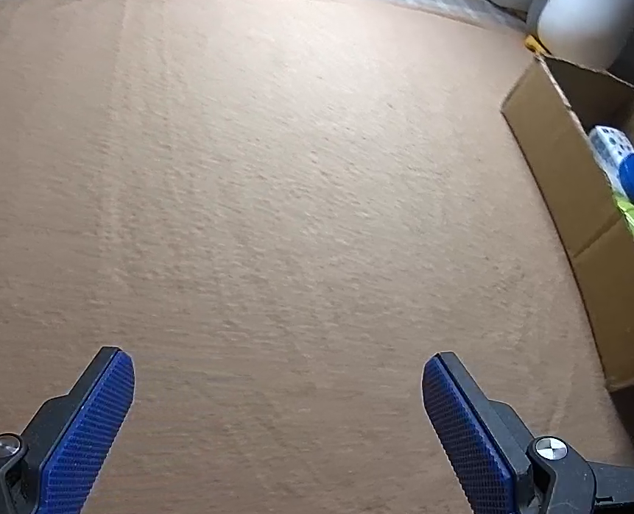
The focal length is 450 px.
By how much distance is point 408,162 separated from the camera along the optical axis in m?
0.293

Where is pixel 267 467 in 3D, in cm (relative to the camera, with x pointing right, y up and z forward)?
(-2.0, -9.4, 18.5)

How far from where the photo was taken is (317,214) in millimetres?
254

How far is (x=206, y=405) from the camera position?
0.625 ft

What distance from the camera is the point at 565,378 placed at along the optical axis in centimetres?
24.9

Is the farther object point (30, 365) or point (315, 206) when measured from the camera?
point (315, 206)

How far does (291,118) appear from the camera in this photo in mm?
283

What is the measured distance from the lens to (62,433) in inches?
2.87

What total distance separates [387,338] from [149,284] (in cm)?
12.2

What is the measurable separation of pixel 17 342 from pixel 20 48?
22.3 centimetres

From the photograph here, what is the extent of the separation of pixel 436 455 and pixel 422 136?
212 millimetres

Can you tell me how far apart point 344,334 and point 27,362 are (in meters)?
0.154

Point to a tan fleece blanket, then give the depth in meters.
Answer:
(201, 184), 0.242 meters

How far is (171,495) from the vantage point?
0.549 ft

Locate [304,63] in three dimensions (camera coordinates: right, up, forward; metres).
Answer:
(-0.008, 0.142, 0.314)

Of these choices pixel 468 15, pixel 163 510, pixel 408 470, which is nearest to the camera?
pixel 163 510

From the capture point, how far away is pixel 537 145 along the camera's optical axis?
1.037ft
